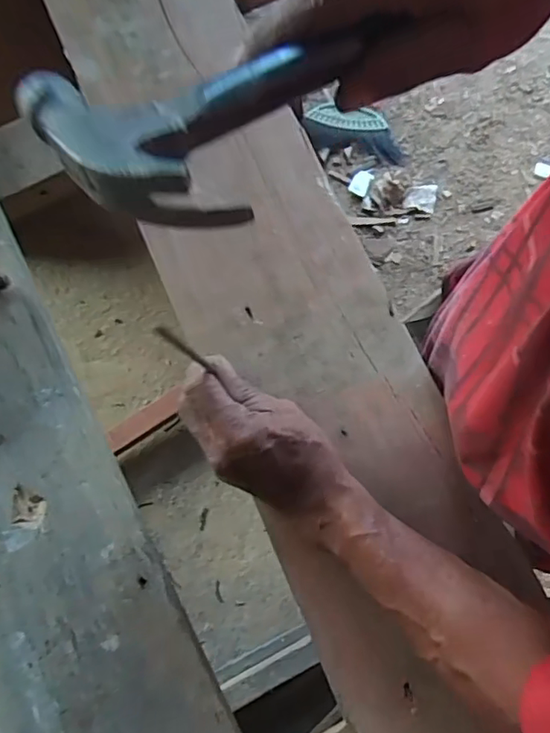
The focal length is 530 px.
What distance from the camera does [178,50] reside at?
0.583m

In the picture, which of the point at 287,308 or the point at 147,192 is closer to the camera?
the point at 147,192

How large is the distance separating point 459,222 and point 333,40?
4.329 ft

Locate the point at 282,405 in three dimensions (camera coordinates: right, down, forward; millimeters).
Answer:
(8, 31, 397)

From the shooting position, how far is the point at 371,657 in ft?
1.223

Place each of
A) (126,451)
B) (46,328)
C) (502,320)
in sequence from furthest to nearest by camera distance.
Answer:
(126,451), (46,328), (502,320)

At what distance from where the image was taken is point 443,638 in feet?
1.008

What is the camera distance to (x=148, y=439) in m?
1.326

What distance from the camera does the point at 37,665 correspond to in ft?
1.313

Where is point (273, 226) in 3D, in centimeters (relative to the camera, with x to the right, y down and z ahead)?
(0.3, -12.7, 51.2)

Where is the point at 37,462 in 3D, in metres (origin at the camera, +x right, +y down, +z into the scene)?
(-0.188, 0.080, 0.455)

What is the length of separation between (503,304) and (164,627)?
0.341m

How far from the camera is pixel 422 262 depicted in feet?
4.695

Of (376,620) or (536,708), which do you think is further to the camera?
(376,620)

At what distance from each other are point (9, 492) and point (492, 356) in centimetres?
38.6

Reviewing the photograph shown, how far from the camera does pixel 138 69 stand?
593mm

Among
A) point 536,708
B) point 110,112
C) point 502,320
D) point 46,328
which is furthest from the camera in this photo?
point 46,328

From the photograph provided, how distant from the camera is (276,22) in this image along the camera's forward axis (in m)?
0.244

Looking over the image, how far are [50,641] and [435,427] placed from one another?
33.6cm

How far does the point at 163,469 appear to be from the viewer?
1.319 metres

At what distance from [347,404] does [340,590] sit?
0.485 ft

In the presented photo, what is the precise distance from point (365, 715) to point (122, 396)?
1149 millimetres
